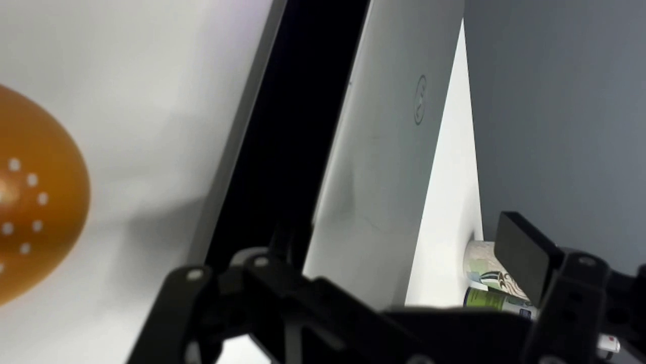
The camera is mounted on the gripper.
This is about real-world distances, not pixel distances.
Kindly provide the distance between the spot at pixel (312, 244) and the spot at pixel (107, 16). Roughly is fine.
approx. 12 centimetres
Depth to the spot at pixel (570, 289), please. Roughly is fine.
approx. 9 centimetres
does the spot at pixel (98, 45) sit closer to the lens than the spot at pixel (205, 261) does
yep
Need the closer of the spot at pixel (201, 185) and the spot at pixel (39, 97) to the camera.
the spot at pixel (39, 97)
For this image, is the spot at pixel (312, 244) less than 38 centimetres away from the camera?
yep
Work out how far the spot at pixel (107, 16) is from the camera's viewpoint. Roughly is fine.
approx. 14 centimetres
what is distance between the spot at pixel (201, 185) and the spot at pixel (98, 45)
Roughly is fine.
approx. 7 centimetres
